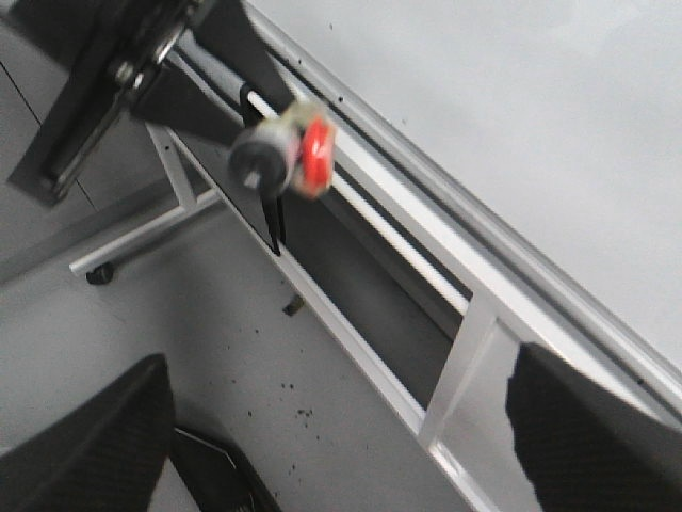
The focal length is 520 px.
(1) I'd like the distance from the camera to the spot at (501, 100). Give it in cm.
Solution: 23.5 centimetres
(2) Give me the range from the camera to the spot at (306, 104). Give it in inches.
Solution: 7.1 inches
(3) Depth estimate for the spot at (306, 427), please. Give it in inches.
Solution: 41.3 inches
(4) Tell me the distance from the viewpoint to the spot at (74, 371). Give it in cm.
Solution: 112.3 centimetres
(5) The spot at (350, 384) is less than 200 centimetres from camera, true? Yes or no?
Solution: yes
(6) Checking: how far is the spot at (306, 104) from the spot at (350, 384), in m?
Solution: 0.980 metres
